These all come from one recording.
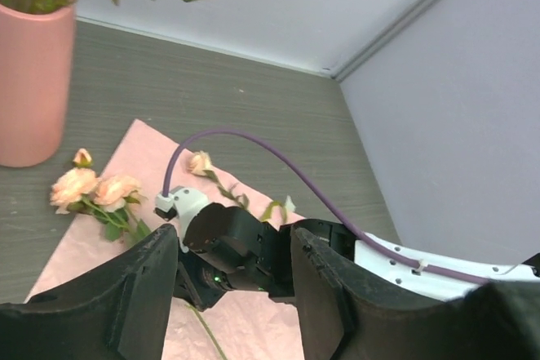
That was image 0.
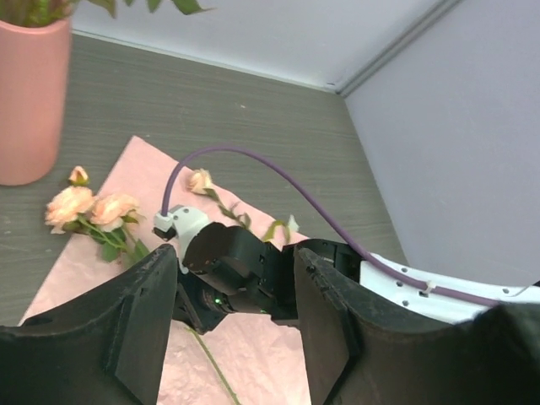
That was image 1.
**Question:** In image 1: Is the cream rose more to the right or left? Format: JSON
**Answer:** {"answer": "left"}

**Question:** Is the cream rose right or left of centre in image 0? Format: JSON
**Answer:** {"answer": "left"}

